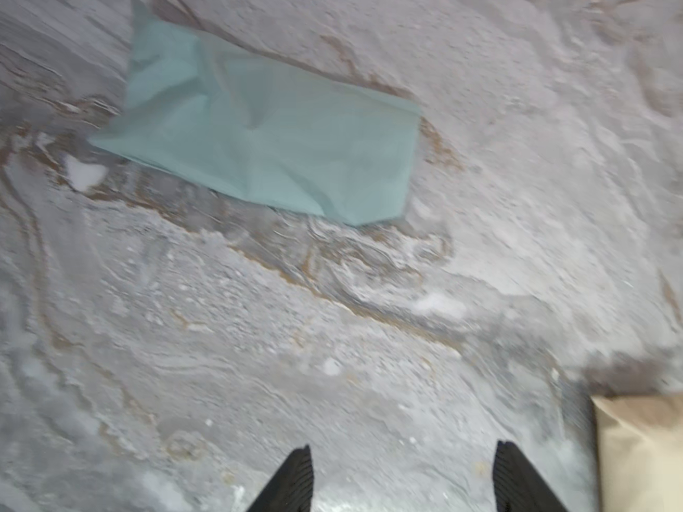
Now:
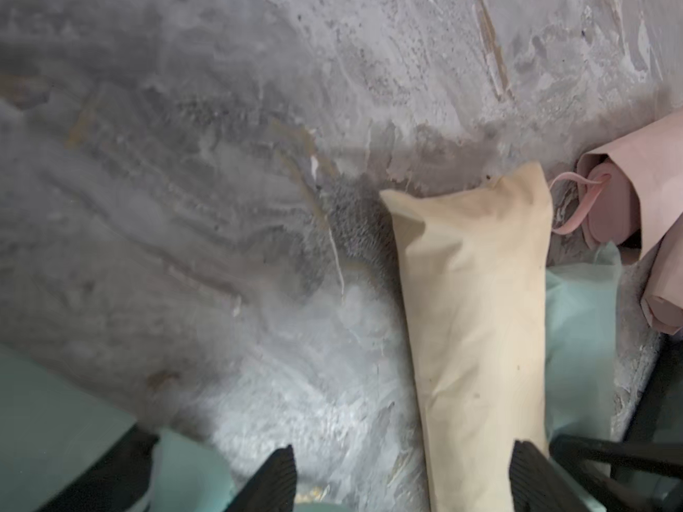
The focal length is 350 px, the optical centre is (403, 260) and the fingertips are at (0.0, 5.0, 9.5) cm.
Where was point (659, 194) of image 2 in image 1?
out of view
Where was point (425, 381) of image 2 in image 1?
out of view
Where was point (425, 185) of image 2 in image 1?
[617, 386]
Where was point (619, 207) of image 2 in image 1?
out of view
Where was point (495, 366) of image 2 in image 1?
out of view
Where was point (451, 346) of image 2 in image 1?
[632, 497]
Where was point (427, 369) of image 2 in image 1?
[614, 507]
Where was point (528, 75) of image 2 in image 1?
out of view
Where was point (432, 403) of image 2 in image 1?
out of view
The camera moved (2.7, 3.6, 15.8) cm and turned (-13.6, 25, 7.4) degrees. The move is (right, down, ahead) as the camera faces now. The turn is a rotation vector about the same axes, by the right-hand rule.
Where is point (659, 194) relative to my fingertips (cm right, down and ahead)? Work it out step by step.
In image 1: out of view, so can't triangulate
Estimated depth ≈ 21.9 cm
Right of the camera ≈ 16.1 cm
Down from the camera ≈ -3.9 cm
From the fingertips = (right, down, depth) - fingertips = (16.1, -3.9, 21.9) - (0.0, 5.0, 9.5) = (16.1, -8.9, 12.4) cm
Would the fingertips close on that exact spot? no
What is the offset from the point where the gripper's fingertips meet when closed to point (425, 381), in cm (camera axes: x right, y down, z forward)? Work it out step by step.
In image 1: out of view, so can't triangulate
Estimated depth ≈ 14.2 cm
Right of the camera ≈ 0.9 cm
Down from the camera ≈ 4.6 cm
From the fingertips = (right, down, depth) - fingertips = (0.9, 4.6, 14.2) - (0.0, 5.0, 9.5) = (0.9, -0.4, 4.7) cm
Would the fingertips close on that exact spot? no
